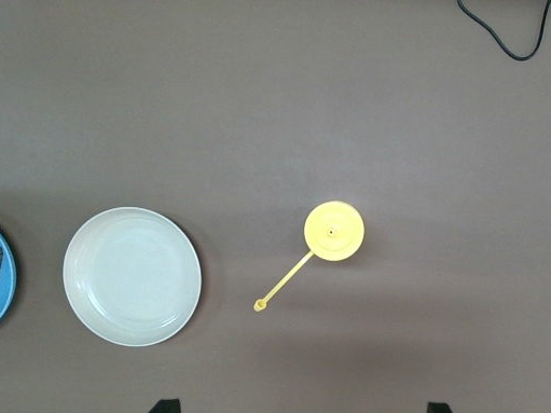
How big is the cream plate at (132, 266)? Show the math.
Physical span ≈ 19.7 cm
Edges: (81, 226), (181, 326)
Span in the image = √((181 - 81)² + (326 - 226)²) = 141 px
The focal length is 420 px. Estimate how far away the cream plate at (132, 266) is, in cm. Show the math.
Distance from the camera = focal length · physical span / span in the image = 420 · 19.7 / 141 = 58.7 cm
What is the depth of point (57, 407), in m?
0.632
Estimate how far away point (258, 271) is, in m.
0.603
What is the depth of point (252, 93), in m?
0.580
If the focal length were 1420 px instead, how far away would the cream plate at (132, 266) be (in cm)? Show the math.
Distance from the camera = focal length · physical span / span in the image = 1420 · 19.7 / 141 = 198.4 cm
